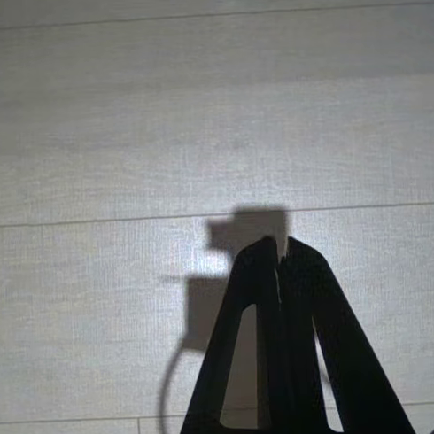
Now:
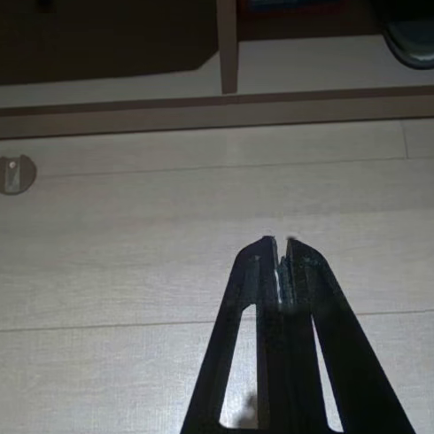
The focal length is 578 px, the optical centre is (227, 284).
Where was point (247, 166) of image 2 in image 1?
[247, 14]
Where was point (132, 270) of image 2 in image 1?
[108, 153]
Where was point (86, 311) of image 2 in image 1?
[56, 204]
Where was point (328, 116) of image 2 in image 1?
out of view
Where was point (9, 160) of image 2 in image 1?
out of view
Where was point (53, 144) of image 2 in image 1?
out of view
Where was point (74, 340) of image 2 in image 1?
[45, 239]
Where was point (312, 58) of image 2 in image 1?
out of view
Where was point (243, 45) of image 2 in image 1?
out of view
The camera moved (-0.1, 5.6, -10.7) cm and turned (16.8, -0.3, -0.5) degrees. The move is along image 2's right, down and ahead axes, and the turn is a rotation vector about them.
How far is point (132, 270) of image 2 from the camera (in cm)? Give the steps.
In image 1: (108, 153)
Lens distortion: small
With the camera's turn undone = (108, 153) rotated by (-16.8, 0.3, 0.5) degrees = (114, 324)
Shift in y = 324 − 270 = 54 px
Pixels from centre = 324 − 284 = 40 px
Depth = (focal length × move down − pixels from centre × move ahead) / shift = (578 × 5.6 − 40 × (-10.7)) / 54 = (3236.8 − (-428)) / 54 = 3664.8 / 54 = 67.9 cm
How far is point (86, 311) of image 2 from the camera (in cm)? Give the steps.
In image 1: (56, 204)
Lens distortion: small
With the camera's turn undone = (56, 204) rotated by (-16.8, 0.3, 0.5) degrees = (59, 373)
Shift in y = 373 − 311 = 62 px
Pixels from centre = 373 − 284 = 89 px
Depth = (focal length × move down − pixels from centre × move ahead) / shift = (578 × 5.6 − 89 × (-10.7)) / 62 = (3236.8 − (-952.3)) / 62 = 4189.1 / 62 = 67.6 cm
